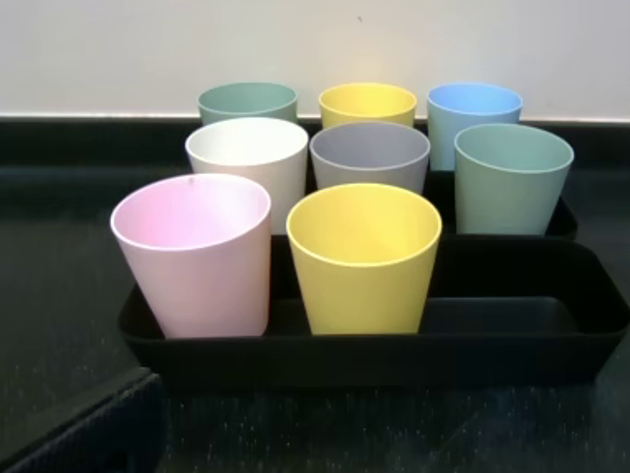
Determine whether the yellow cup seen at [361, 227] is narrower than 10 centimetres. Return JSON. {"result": true}
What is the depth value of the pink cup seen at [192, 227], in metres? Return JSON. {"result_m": 0.297}
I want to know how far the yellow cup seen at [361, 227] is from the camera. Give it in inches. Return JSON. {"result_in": 11.6}
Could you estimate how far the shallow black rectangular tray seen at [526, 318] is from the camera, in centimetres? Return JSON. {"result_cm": 33.2}
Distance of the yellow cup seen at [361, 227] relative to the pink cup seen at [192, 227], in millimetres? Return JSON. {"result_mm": 94}
